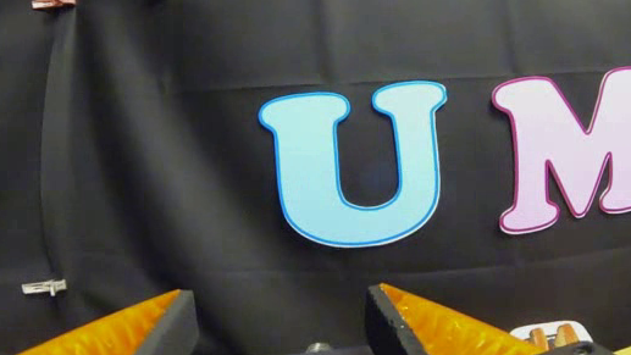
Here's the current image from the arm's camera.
The real-world distance between the point at column 574, row 77 and the point at column 408, row 151 is approximately 0.354 metres.
The distance of the point at column 151, row 201 from the point at column 564, row 238 is about 0.758 metres.
From where the picture was taken, the point at column 151, row 201 is about 0.711 metres away.
Taking depth into account, the point at column 45, row 331 and the point at column 274, row 28 are 0.876 metres apart.
Relative to the camera, the point at column 408, row 151 sits at a depth of 0.642 metres.
The camera sees the point at column 382, row 242 at a depth of 0.637 metres.
Looking through the camera, the point at column 574, row 77 is about 0.578 metres away.
